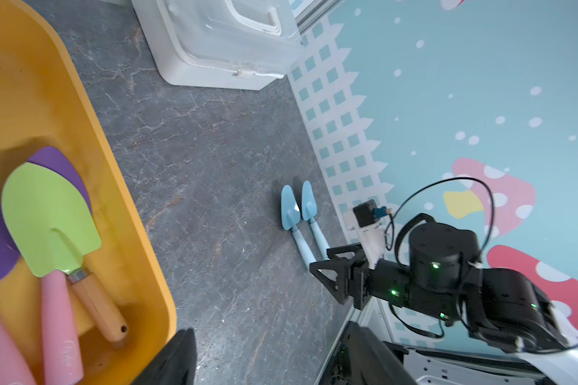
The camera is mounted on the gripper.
**Test item: indicate whether the shovel at (x=47, y=215) is located left or right of the gripper.**
left

**Left or right of the claw is the wooden handle at (x=97, y=302)?**
left

**How far should the end effector advance along its axis to be level with the shovel at (x=47, y=215)? (in mm) Just the number.**
147

